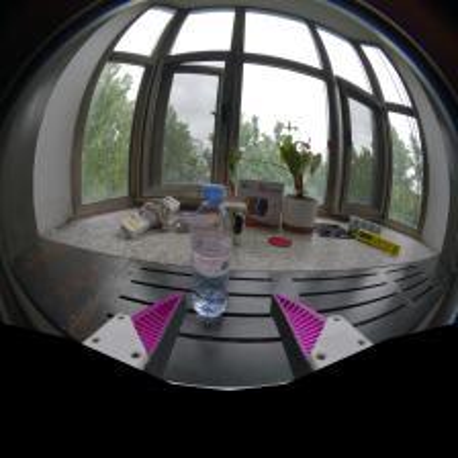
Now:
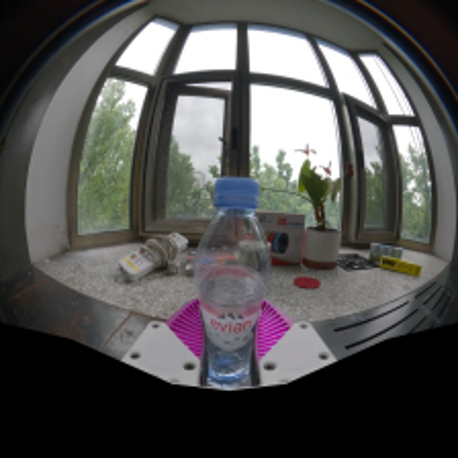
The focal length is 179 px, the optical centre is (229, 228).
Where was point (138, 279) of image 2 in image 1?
[136, 235]
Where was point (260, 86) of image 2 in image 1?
[254, 66]
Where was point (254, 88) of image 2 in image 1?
[247, 68]
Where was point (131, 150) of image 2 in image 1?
[128, 123]
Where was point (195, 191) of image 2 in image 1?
[191, 159]
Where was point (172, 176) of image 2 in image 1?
[168, 147]
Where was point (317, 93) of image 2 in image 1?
[309, 72]
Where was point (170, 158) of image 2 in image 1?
[167, 129]
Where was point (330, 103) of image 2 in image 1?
[322, 83]
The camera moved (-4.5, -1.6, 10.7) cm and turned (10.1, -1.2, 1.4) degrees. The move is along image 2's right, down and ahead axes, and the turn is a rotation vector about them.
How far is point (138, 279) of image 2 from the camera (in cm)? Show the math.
In image 1: (136, 235)
Lens distortion: too large to triangulate
Depth by eye ≈ 47.9 cm
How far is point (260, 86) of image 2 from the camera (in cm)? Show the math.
In image 1: (254, 66)
Lens distortion: too large to triangulate
Depth by eye ≈ 91.9 cm
